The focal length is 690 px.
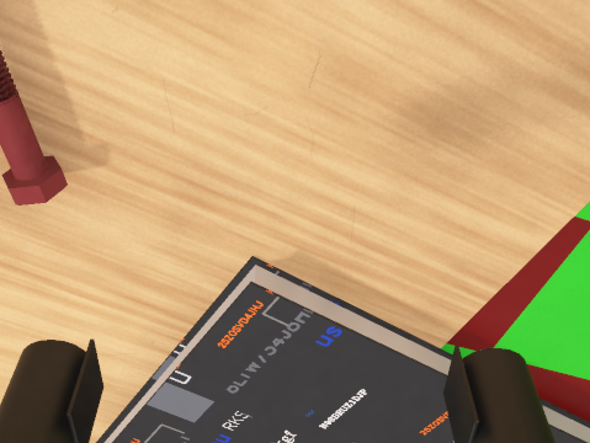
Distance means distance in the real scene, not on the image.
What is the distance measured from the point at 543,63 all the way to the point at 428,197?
1.61 inches

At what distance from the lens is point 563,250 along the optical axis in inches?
7.27

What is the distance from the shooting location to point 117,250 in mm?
181

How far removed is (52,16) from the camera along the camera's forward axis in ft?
0.467

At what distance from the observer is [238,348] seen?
189 mm

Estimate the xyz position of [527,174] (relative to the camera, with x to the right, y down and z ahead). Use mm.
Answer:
(56, -11, 168)

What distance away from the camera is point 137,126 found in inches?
6.24

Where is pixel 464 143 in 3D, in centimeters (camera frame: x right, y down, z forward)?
(4.0, -1.8, 16.3)

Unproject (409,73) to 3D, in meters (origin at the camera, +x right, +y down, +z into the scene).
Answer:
(0.025, -0.032, 0.151)

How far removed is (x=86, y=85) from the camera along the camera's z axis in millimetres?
152

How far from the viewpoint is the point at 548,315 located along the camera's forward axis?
0.200 metres

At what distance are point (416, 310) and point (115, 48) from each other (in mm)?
108

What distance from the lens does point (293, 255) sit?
0.183 metres

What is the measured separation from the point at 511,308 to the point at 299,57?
0.099m

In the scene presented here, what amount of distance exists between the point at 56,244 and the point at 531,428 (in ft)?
0.415

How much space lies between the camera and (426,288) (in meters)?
0.191
